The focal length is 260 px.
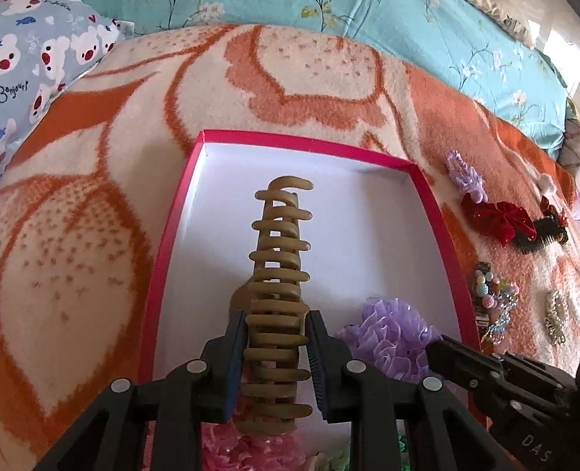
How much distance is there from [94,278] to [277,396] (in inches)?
5.69

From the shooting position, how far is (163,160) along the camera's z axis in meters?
0.211

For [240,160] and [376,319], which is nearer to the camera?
[376,319]

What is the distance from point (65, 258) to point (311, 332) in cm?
18.3

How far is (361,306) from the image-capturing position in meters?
0.168

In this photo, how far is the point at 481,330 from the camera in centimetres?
18.1

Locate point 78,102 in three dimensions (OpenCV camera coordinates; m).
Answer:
(-0.294, -0.198, 0.232)

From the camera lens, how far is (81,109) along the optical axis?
0.745 ft

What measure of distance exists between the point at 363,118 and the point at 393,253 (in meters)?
0.206

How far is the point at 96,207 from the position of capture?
0.553 ft

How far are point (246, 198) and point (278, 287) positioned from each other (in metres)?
0.106

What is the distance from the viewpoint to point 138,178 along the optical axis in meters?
0.195

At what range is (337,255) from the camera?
18.7 cm

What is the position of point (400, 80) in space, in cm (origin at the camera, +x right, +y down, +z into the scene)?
(19.1, -26.5, 35.0)

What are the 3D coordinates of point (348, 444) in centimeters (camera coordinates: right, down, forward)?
(3.7, 12.2, 11.1)

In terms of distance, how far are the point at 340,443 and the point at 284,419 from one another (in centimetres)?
6.2

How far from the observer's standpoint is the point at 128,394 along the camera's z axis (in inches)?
2.16

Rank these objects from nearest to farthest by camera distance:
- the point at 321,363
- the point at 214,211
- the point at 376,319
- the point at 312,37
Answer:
the point at 321,363 → the point at 376,319 → the point at 214,211 → the point at 312,37

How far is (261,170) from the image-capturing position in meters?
0.217

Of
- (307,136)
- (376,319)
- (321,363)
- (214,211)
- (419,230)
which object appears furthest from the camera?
(307,136)

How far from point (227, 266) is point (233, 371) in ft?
0.308

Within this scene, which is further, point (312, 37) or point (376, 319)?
point (312, 37)
